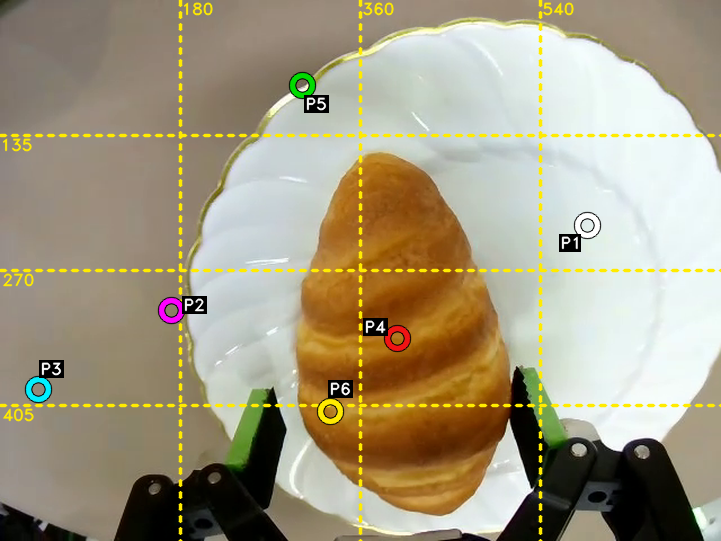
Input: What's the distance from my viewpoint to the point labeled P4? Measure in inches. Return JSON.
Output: {"answer_in": 4.2}
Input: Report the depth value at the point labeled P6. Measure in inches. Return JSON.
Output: {"answer_in": 4.5}
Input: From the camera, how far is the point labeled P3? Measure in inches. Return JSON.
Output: {"answer_in": 7.1}
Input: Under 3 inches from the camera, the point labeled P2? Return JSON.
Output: {"answer": false}
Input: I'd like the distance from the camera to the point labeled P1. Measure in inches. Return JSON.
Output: {"answer_in": 4.9}
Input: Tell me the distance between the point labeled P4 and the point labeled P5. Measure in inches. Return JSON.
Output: {"answer_in": 3.2}
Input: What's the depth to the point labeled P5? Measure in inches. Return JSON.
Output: {"answer_in": 4.6}
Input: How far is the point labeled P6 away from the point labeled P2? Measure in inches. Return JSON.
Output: {"answer_in": 3.2}
